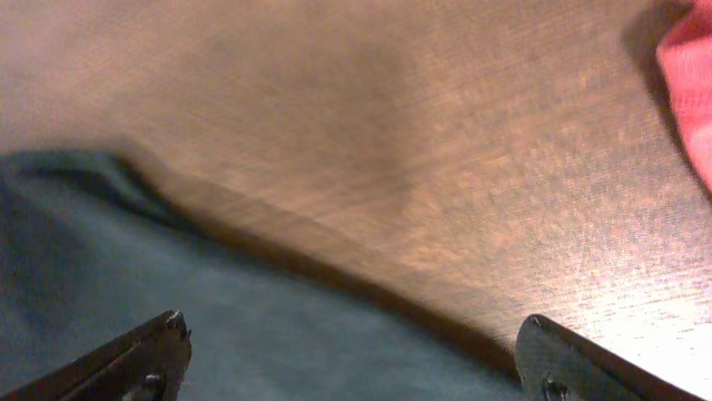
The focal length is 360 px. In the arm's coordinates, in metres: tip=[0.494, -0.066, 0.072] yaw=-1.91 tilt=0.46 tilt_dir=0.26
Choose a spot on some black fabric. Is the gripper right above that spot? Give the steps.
Black fabric: pixel (107, 261)
Going straight down, the gripper lands at: (396, 266)
Offset right in the image ≈ -0.171 m
Offset up in the image ≈ -0.009 m
Image right, in the arm's axes = (cos(yaw), sin(yaw)) = (cos(-1.91), sin(-1.91)) = (-0.333, -0.943)
Image up, in the arm's axes = (-sin(yaw), cos(yaw)) = (0.943, -0.333)
Move = offset right · image right + offset up · image up = -0.171 · (-0.333, -0.943) + (-0.009) · (0.943, -0.333) = (0.048, 0.164) m
Goal = tip + move = (0.494, -0.066) + (0.048, 0.164) = (0.542, 0.098) m
Length of the move = √(0.048² + 0.164²) = 0.171 m
Lined up (within 0.02 m)? 0.171 ≥ 0.02, so no
